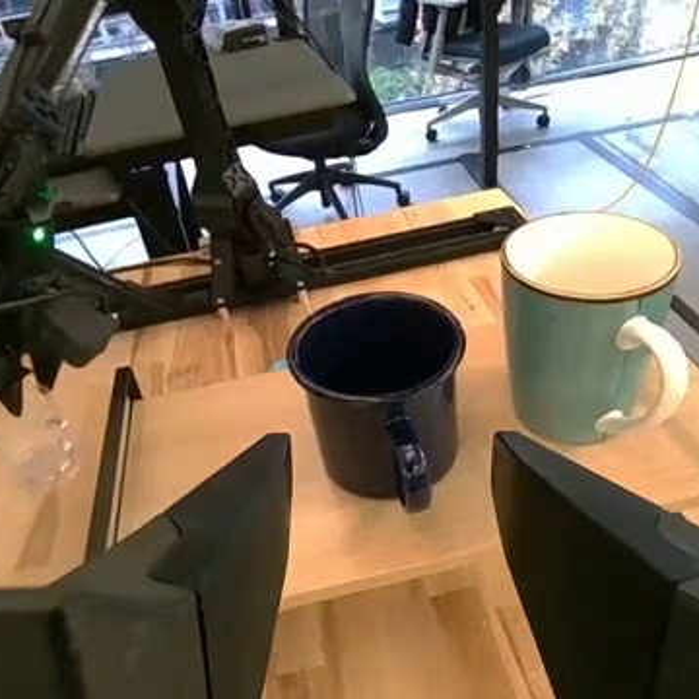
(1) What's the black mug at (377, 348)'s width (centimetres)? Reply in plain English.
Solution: To fit around the black mug at (377, 348), the fingers should spread 8.5 cm.
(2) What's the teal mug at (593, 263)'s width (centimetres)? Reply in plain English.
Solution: To fit around the teal mug at (593, 263), the fingers should spread 8.3 cm.
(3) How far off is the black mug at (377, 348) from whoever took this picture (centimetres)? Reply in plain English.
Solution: The distance from the camera to the black mug at (377, 348) is 41.1 cm.
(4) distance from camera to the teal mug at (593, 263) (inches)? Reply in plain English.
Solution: The teal mug at (593, 263) has a depth from the camera of 13.5 in.
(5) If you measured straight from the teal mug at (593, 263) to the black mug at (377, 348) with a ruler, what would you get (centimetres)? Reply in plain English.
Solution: In the real scene, the teal mug at (593, 263) and the black mug at (377, 348) are separated by 14.0 cm, point to point.
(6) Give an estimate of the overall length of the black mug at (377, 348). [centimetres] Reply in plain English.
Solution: Taking its longest dimension, the black mug at (377, 348) measures about 12.6 cm.
